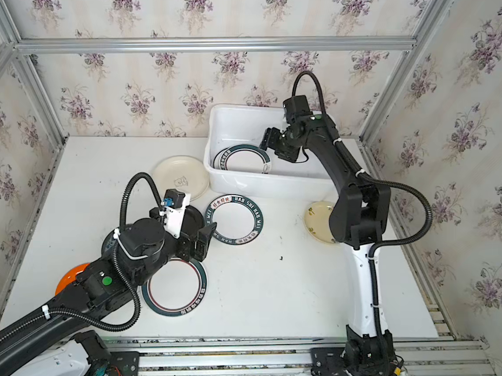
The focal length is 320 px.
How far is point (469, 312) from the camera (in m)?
0.816
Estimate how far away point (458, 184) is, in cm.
87.0
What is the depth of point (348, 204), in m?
0.612
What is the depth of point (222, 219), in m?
1.026
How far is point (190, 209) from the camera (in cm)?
100.0
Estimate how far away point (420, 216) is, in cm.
102.2
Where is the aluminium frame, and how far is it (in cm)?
(411, 44), 98.8 cm
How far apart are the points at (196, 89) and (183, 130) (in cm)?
17.7
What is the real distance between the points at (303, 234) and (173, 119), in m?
0.626
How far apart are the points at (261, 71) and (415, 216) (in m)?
0.685
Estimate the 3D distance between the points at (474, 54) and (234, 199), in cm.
73.9
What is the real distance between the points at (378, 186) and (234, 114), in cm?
61.0
